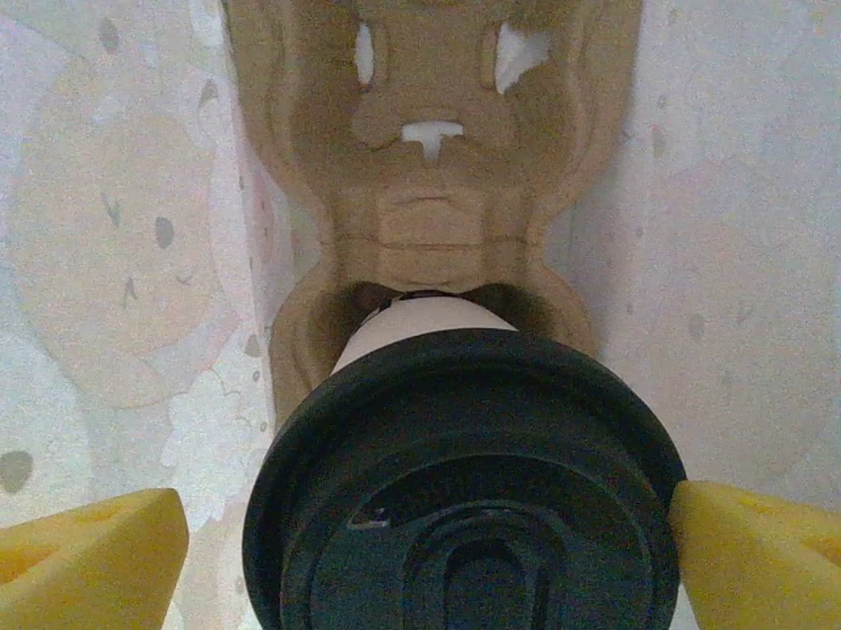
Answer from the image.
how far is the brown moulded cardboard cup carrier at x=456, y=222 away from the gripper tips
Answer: 9.1 centimeters
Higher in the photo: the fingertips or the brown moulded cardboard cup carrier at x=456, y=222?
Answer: the brown moulded cardboard cup carrier at x=456, y=222
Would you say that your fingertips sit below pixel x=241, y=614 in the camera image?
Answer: no
